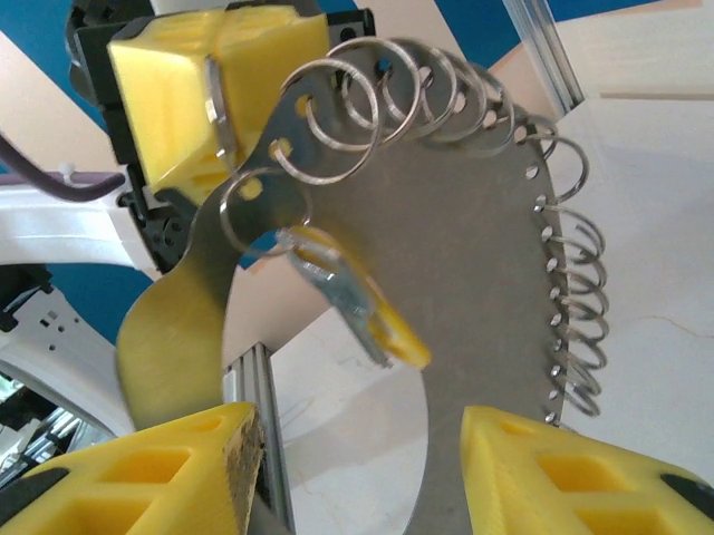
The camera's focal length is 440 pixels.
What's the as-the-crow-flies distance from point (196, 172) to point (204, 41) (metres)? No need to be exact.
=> Estimated: 0.03 metres.
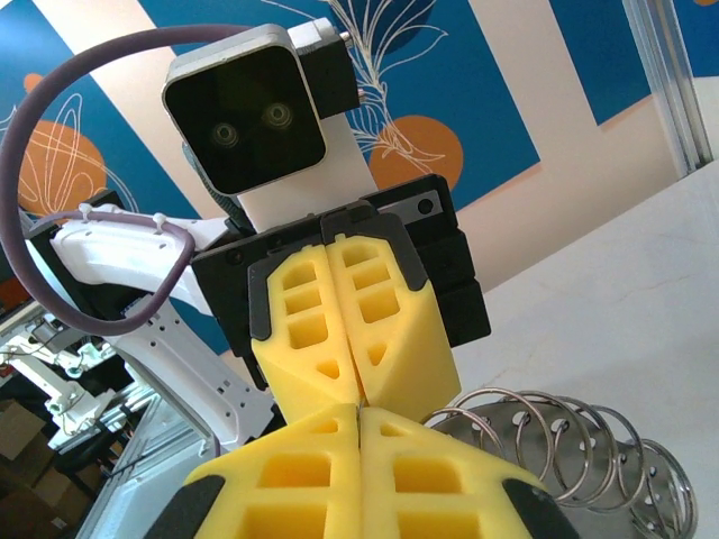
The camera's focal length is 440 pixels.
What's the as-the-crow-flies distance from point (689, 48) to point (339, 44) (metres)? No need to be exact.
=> Estimated: 0.79 metres.
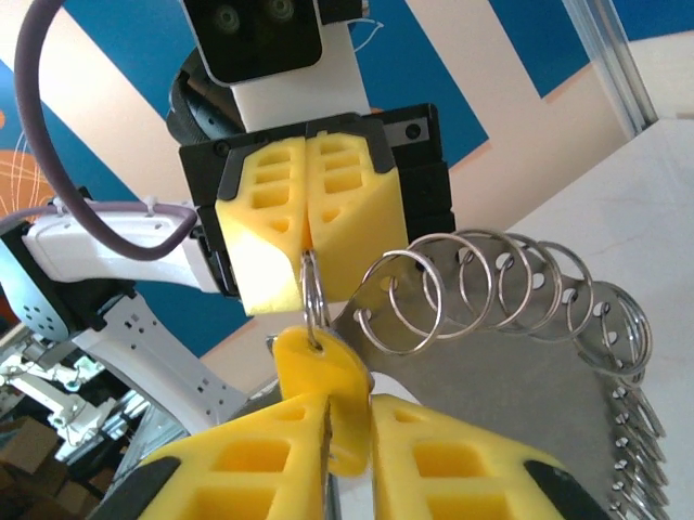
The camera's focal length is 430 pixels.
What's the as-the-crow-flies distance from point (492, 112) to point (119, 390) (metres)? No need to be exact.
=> Estimated: 1.31 metres.
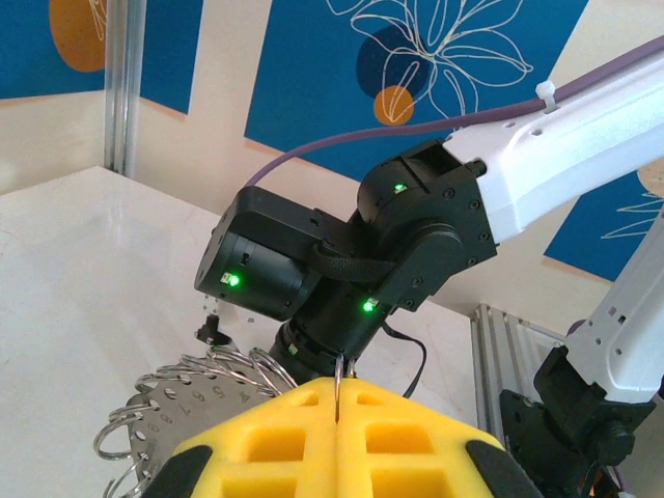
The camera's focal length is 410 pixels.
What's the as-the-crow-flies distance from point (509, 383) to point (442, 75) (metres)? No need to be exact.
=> Estimated: 0.45 metres.
